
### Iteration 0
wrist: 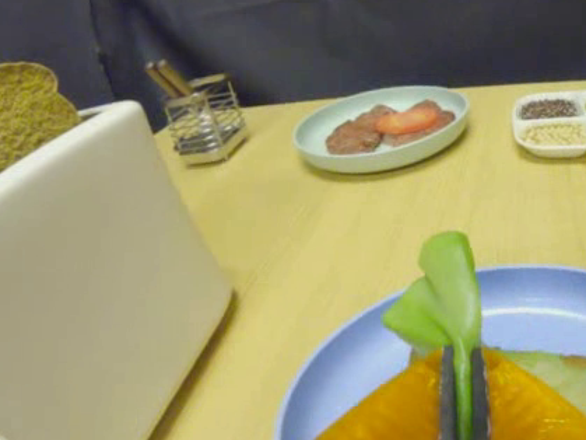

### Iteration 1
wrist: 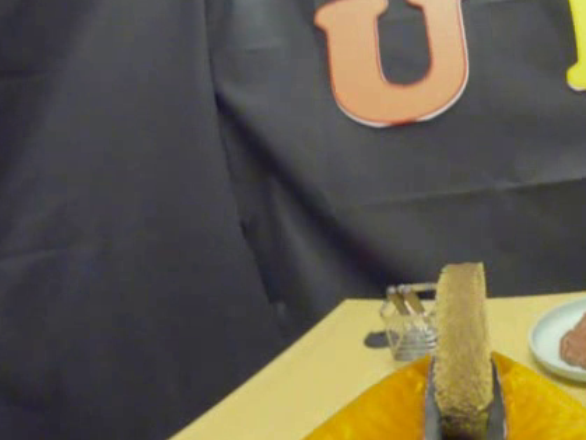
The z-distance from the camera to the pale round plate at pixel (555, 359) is 451 mm.
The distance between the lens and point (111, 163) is 745 mm.
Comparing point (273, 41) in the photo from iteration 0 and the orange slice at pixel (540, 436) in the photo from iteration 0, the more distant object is point (273, 41) in the photo from iteration 0.
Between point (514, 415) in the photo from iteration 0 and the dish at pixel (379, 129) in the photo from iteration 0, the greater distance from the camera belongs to the dish at pixel (379, 129) in the photo from iteration 0.
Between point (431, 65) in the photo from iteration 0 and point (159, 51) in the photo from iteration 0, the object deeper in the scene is point (159, 51) in the photo from iteration 0.
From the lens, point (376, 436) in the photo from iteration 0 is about 97 mm away.
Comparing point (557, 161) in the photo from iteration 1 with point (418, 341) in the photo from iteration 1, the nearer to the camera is point (418, 341) in the photo from iteration 1.
